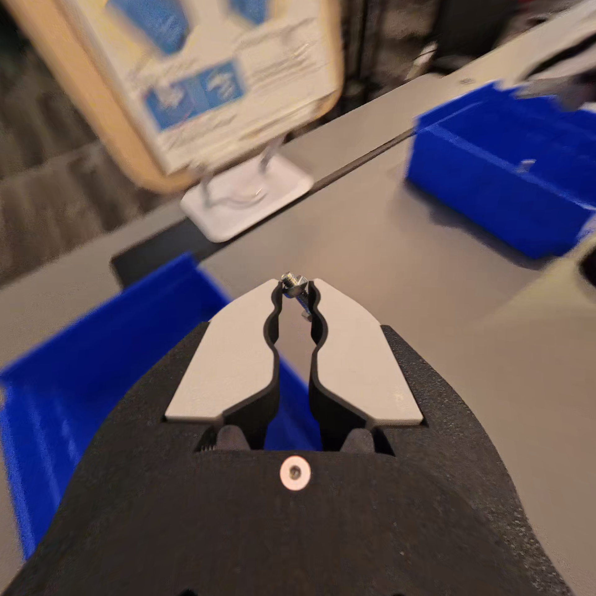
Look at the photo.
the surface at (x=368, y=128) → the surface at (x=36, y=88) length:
4.283 m
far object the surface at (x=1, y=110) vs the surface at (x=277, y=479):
the surface at (x=1, y=110)
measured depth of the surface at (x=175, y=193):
1.661 m
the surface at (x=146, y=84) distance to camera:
0.264 m
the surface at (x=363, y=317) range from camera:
0.099 m
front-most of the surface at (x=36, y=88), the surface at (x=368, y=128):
the surface at (x=368, y=128)
